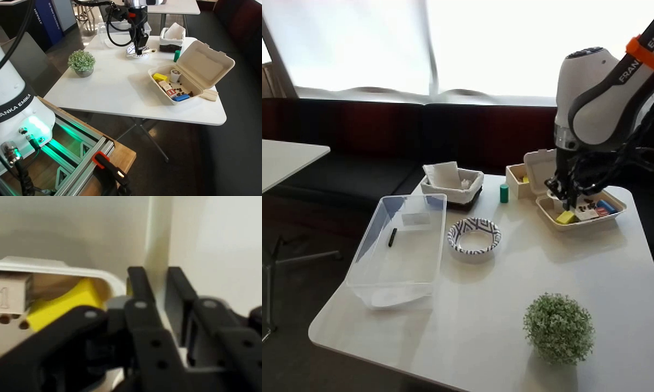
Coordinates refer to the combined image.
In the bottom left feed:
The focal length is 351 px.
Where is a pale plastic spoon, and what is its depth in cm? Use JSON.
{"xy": [160, 213], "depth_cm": 16.3}
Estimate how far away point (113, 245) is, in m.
0.31
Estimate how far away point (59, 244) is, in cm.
31.6
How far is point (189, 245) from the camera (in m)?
0.31
